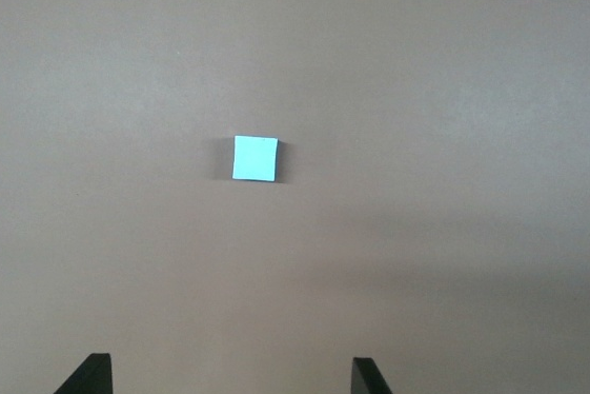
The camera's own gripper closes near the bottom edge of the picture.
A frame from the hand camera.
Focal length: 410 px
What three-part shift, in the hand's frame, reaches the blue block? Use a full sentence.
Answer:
To bring the fingertips to the blue block, the gripper must move 0.007 m to the right, 0.131 m up and 0.412 m forward.
